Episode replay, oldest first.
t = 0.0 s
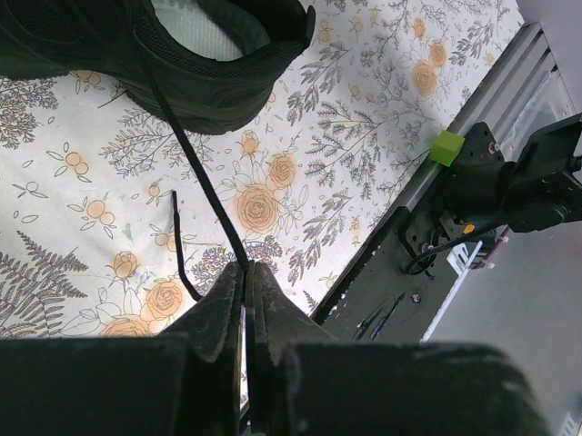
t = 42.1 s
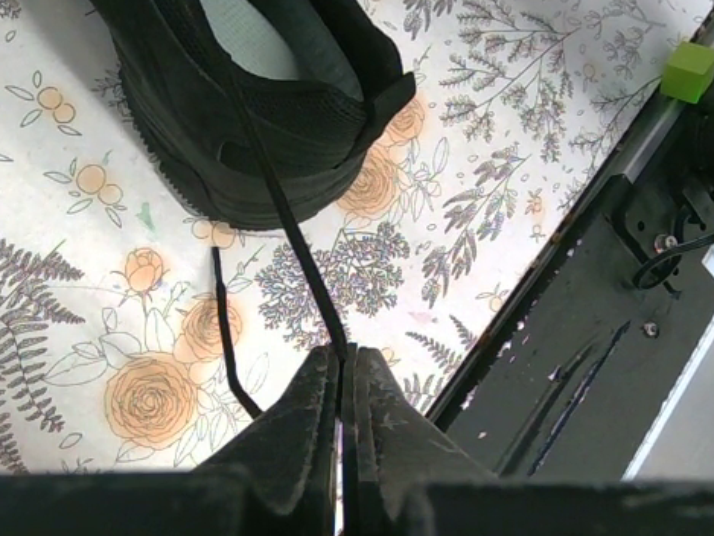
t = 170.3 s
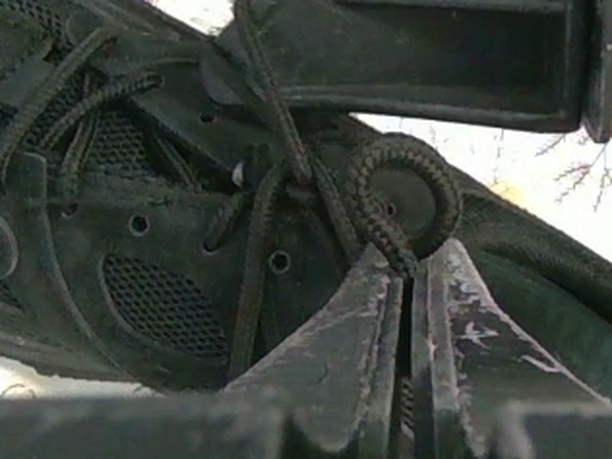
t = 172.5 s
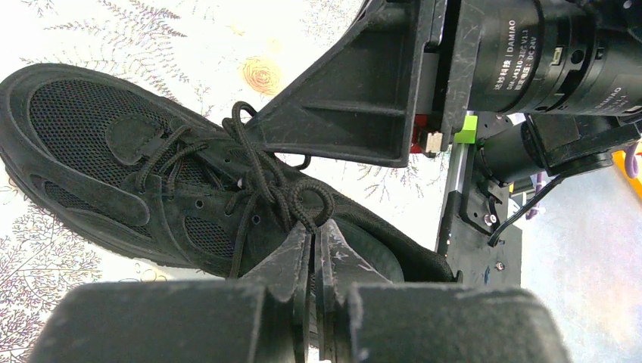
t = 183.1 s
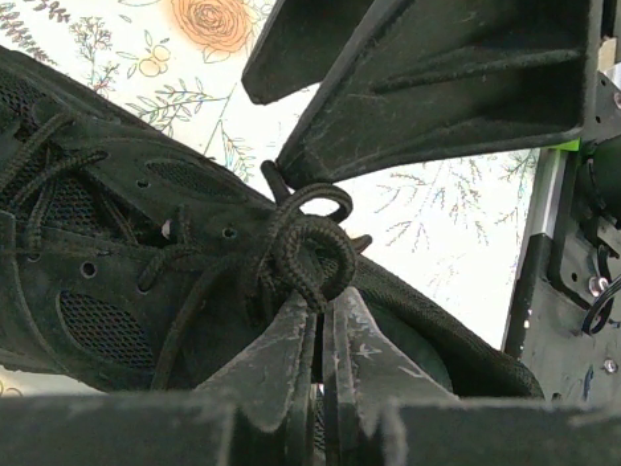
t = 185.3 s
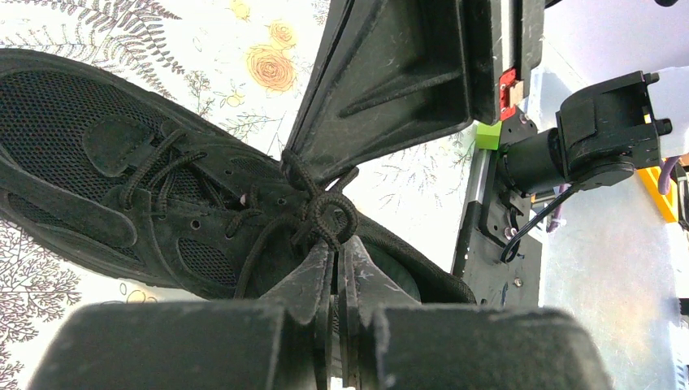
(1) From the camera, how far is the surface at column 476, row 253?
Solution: 35.9 cm
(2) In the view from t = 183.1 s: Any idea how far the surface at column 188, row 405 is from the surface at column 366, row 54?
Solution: 11.1 cm
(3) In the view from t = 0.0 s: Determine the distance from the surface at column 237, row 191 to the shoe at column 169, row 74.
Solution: 12.3 cm
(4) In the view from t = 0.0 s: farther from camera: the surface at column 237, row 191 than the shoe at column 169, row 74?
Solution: yes
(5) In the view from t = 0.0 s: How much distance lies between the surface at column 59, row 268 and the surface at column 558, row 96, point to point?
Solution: 69.9 cm
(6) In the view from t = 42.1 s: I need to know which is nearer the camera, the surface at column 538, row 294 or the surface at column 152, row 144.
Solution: the surface at column 152, row 144
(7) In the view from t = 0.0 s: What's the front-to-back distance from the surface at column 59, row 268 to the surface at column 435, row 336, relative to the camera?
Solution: 20.8 cm
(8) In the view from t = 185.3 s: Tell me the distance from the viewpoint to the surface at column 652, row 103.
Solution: 28.4 cm
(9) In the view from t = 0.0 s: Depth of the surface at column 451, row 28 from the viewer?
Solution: 48.3 cm
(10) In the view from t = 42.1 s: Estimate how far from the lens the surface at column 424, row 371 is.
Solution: 34.4 cm
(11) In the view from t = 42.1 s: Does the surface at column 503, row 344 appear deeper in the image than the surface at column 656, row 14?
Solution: no
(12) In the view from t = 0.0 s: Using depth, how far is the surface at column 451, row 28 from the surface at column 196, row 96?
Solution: 37.9 cm
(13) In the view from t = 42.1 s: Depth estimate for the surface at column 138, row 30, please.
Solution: 22.5 cm
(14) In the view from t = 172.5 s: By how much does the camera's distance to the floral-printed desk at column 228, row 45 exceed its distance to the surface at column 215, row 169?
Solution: 12.3 cm
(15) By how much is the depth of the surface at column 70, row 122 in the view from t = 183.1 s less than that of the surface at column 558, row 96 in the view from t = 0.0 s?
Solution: 44.8 cm
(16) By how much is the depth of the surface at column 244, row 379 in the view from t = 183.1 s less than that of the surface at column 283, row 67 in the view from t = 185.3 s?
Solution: 21.2 cm
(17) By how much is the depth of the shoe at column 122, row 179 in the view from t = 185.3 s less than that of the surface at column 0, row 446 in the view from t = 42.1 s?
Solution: 10.9 cm
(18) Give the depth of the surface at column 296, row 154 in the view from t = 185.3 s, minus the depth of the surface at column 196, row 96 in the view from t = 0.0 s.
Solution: -10.1 cm
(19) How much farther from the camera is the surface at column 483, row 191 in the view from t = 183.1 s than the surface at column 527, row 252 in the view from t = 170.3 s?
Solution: 16.4 cm
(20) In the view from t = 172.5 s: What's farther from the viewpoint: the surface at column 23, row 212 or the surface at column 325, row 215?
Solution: the surface at column 23, row 212
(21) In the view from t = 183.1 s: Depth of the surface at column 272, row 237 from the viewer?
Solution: 14.5 cm
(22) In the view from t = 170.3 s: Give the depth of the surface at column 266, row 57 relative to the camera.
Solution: 17.5 cm
